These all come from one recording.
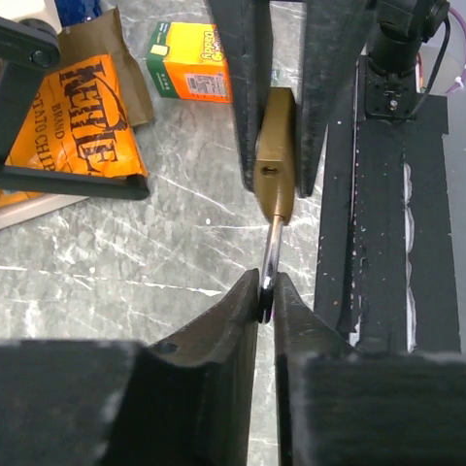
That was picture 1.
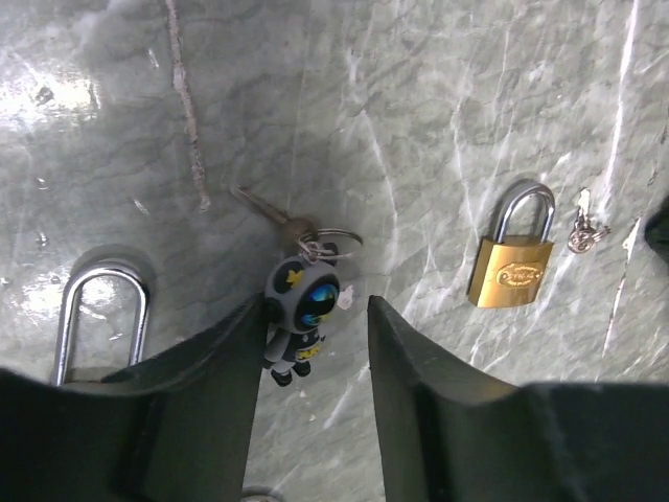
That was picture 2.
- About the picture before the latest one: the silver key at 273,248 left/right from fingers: 0.1 inches right
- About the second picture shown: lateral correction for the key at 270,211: Left
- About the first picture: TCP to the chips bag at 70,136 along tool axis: 10.4 inches
